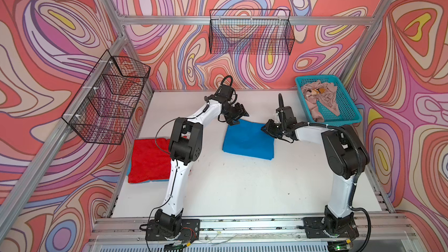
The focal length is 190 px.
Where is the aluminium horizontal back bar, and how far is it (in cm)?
(123, 20), 90.7 cm
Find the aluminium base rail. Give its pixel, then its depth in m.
(219, 238), 0.738 m
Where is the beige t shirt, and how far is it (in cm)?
(325, 93), 117.7 cm
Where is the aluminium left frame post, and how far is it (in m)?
(59, 135), 0.585 m
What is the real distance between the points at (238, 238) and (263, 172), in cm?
28.0
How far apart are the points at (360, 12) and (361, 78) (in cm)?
33.9
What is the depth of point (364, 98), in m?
1.03
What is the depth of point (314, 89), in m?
1.16
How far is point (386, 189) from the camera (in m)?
0.89
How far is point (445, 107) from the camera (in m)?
0.63
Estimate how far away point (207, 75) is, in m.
1.20
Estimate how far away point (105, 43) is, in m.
0.85
